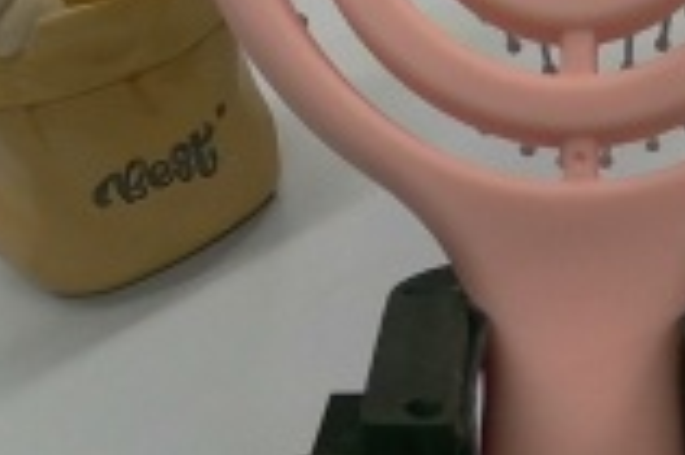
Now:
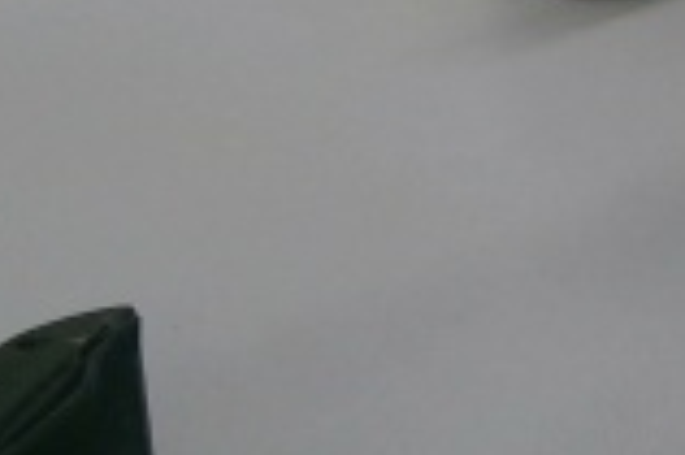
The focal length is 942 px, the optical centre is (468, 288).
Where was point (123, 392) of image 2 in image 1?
on the gripper
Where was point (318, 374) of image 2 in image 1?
out of view
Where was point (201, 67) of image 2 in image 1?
out of view
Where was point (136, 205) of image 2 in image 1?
out of view
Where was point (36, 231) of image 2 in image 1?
out of view
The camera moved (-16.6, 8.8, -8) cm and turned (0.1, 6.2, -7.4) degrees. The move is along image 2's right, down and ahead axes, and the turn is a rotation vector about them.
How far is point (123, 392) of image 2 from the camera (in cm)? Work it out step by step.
In image 1: it moves with the camera, so can't triangulate
Depth ≈ 8.5 cm
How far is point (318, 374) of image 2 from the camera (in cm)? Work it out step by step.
In image 1: out of view, so can't triangulate
Depth ≈ 19.3 cm
